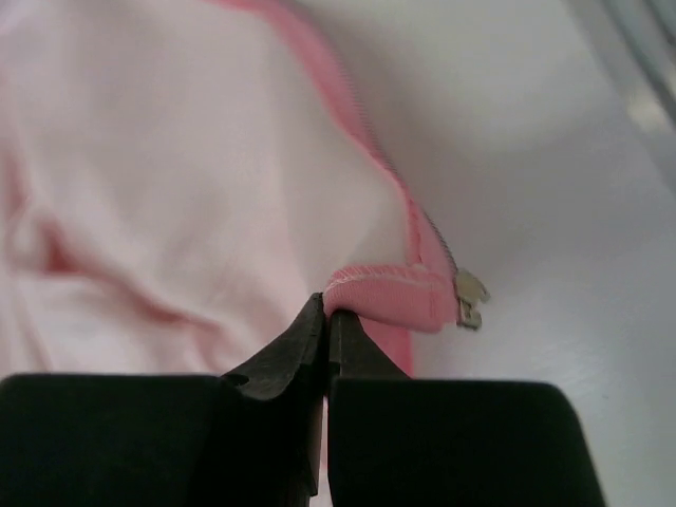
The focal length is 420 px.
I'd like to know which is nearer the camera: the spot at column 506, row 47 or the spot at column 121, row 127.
The spot at column 506, row 47

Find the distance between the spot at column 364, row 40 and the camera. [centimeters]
29.0 cm

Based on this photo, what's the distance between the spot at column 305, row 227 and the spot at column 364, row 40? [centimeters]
13.8 cm

